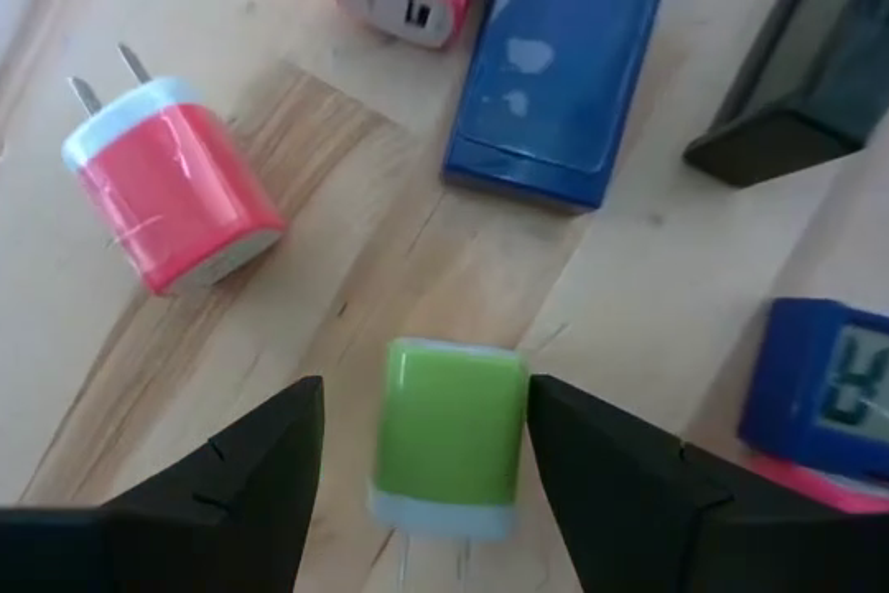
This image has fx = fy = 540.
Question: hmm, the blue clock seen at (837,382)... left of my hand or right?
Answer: Right, that's it.

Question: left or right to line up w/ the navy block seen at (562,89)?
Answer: Right!

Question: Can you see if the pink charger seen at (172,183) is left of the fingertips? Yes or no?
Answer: Yes

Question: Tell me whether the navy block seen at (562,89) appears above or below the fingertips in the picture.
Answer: The navy block seen at (562,89) appears above the fingertips in the picture.

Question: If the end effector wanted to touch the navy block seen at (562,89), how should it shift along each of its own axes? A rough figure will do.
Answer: Move 3 cm right, 6 cm up and 2 cm forward.

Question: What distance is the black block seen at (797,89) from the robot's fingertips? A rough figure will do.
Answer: Roughly 9 cm.

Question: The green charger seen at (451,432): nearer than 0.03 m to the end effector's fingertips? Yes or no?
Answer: Yes

